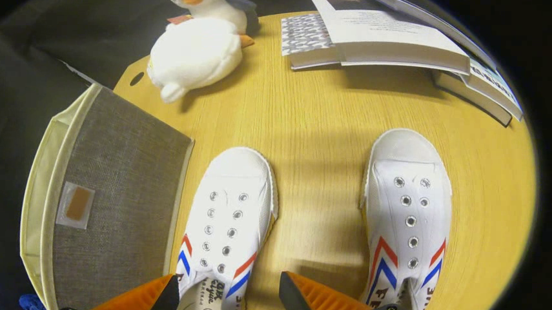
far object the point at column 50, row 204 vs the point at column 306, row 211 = the point at column 306, row 211
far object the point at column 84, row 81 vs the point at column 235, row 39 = the point at column 84, row 81
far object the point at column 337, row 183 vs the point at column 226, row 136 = the point at column 226, row 136
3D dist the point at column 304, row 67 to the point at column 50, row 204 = 33.4 cm
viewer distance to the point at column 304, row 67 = 27.5 cm
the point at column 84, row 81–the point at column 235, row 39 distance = 90.0 cm
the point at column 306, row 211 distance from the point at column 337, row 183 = 4.3 cm
